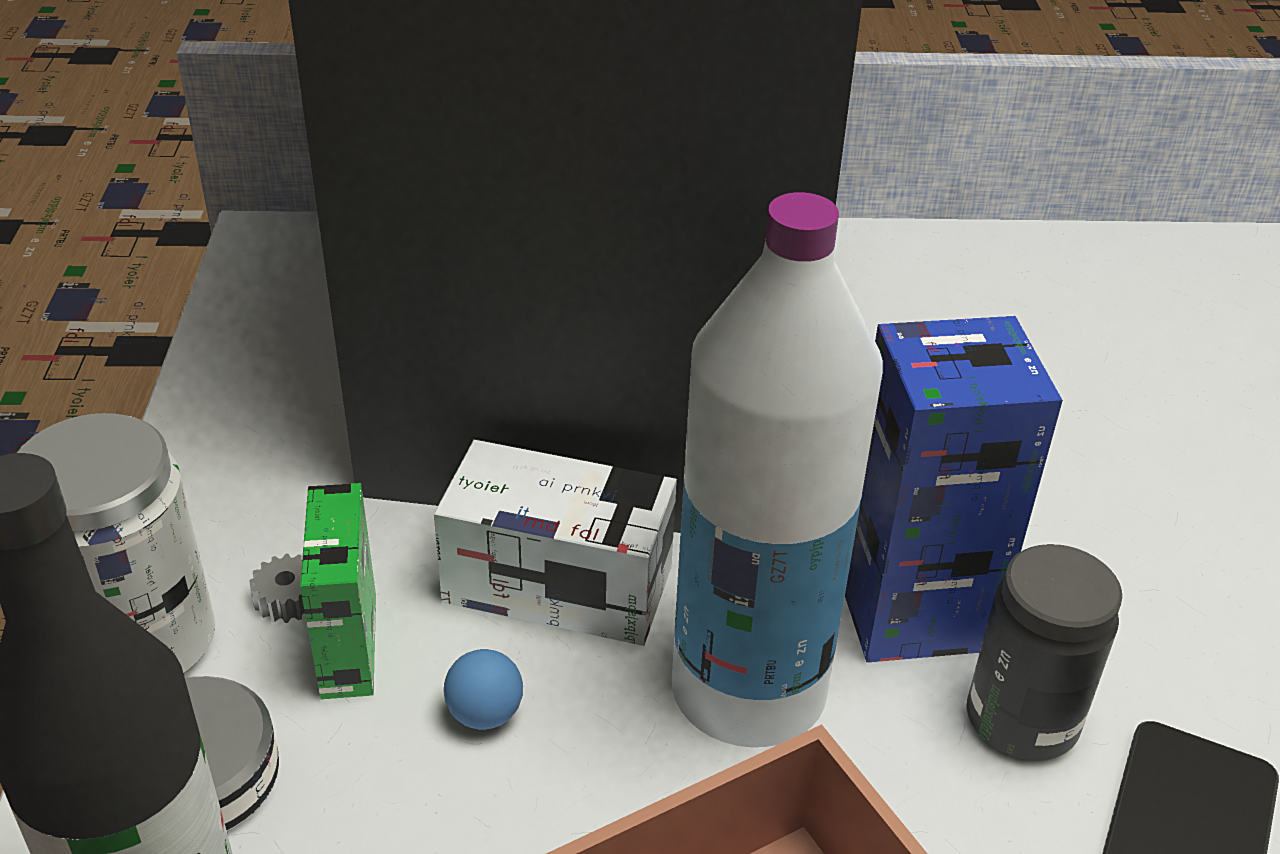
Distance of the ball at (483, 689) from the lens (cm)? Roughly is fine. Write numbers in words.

seventy-six centimetres

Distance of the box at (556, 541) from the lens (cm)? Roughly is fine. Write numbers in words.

eighty centimetres

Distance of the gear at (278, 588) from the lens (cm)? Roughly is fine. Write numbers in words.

eighty-five centimetres

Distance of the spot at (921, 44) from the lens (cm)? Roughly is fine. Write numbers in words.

three hundred twenty-eight centimetres

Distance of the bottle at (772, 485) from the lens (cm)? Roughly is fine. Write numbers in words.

sixty-six centimetres

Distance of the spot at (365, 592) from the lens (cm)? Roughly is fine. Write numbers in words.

seventy-nine centimetres

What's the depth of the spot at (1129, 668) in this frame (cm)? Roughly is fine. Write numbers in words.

eighty-four centimetres

